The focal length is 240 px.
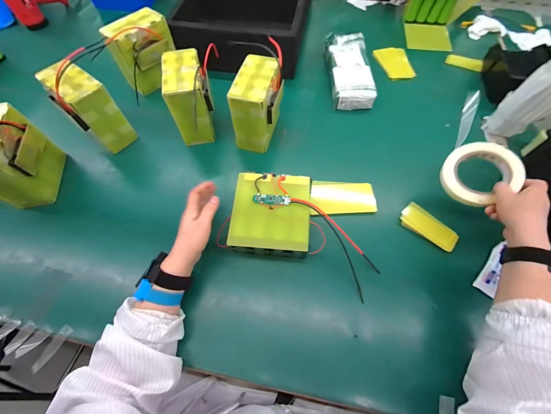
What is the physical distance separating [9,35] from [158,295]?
1089 mm

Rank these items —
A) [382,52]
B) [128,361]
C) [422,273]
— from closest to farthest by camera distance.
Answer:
1. [128,361]
2. [422,273]
3. [382,52]

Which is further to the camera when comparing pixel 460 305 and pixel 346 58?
pixel 346 58

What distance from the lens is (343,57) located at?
674mm

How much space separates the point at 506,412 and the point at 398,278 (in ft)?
0.665

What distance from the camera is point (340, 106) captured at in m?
0.633

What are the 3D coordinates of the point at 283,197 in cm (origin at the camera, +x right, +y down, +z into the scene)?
(1.3, -1.8, 43.4)

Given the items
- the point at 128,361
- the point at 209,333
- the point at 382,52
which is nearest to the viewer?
the point at 128,361

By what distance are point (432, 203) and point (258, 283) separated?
38.3cm

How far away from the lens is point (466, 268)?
44.4 centimetres

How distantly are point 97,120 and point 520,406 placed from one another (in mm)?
787

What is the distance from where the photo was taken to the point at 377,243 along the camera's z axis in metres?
0.466

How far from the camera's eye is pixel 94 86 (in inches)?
19.02

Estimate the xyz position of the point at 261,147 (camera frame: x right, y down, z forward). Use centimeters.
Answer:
(-3.3, -13.6, 55.8)

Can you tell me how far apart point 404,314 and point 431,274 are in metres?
0.096

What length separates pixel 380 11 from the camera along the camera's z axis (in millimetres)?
898

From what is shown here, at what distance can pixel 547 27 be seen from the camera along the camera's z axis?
2.470 ft

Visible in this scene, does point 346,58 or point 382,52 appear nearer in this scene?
point 346,58

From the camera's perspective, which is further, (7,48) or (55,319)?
(7,48)

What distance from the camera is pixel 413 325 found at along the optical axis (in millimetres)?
408

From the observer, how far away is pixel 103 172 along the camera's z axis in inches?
21.94

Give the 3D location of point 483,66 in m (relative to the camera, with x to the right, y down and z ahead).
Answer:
(0.590, -0.399, 0.687)

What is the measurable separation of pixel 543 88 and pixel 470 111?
0.164m
